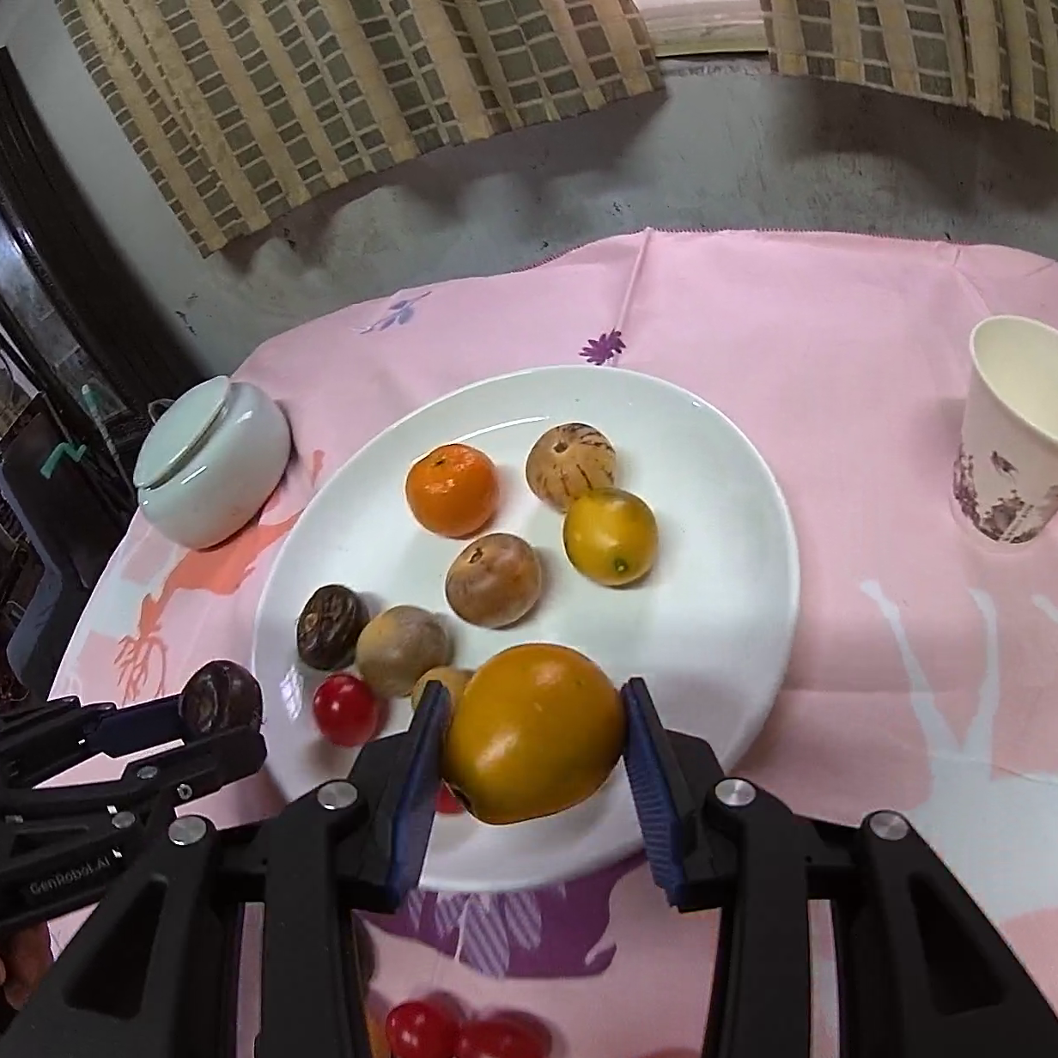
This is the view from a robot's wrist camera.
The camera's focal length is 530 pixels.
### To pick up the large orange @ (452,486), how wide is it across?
0.046 m.

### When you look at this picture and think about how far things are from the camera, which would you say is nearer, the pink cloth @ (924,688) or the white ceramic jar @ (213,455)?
The pink cloth.

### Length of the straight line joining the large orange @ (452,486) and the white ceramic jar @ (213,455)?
0.198 m.

